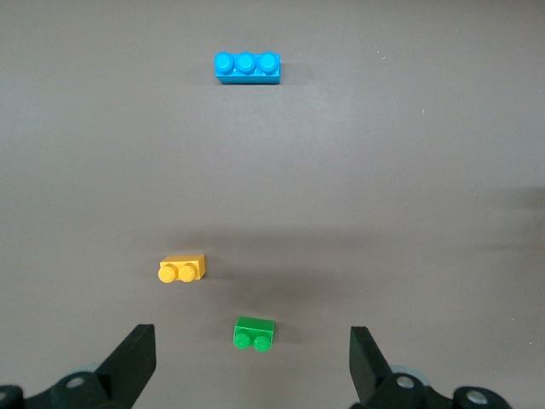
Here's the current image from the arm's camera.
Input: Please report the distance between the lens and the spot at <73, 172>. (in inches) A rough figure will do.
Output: 21 in
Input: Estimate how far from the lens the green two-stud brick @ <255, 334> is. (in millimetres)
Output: 527 mm
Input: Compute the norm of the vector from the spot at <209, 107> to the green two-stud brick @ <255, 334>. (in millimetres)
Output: 368 mm
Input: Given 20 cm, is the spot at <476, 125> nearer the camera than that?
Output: no
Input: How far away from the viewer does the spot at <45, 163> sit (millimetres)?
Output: 543 mm
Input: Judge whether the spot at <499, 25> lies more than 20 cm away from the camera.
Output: yes
